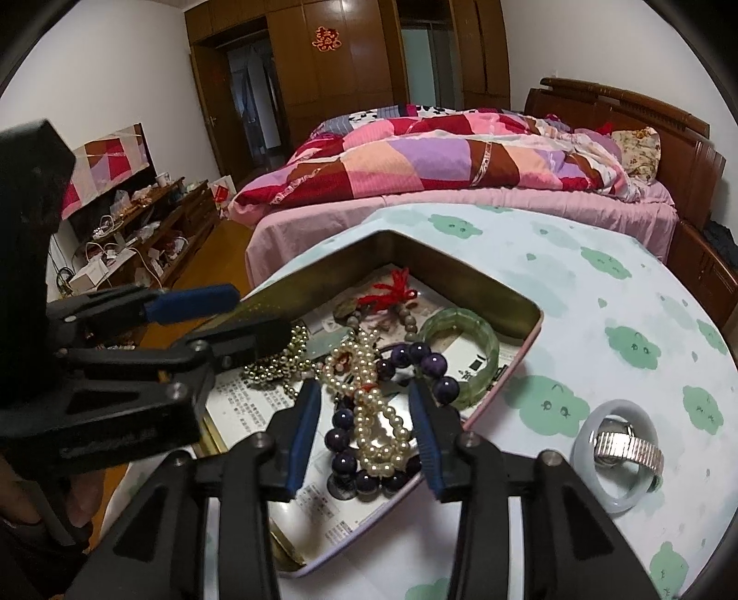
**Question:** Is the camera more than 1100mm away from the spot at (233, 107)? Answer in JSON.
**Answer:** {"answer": true}

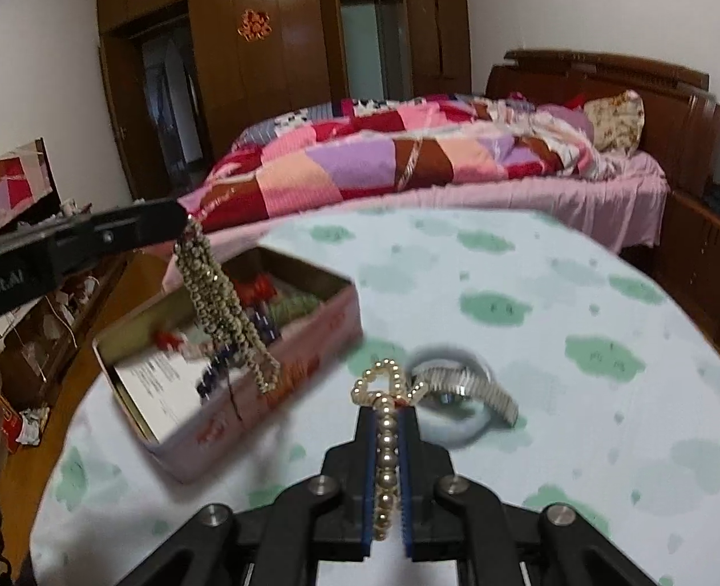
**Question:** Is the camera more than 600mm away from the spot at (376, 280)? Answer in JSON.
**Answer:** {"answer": false}

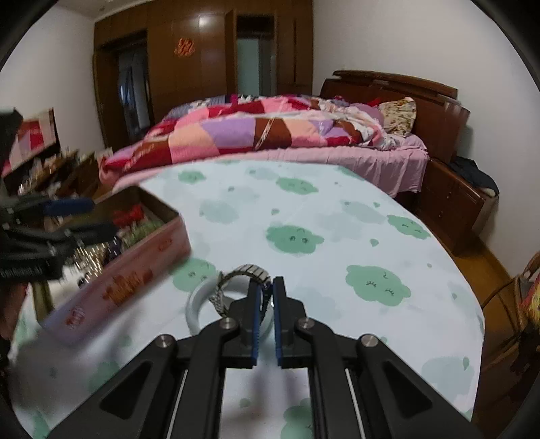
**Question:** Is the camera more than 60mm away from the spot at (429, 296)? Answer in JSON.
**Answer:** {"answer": true}

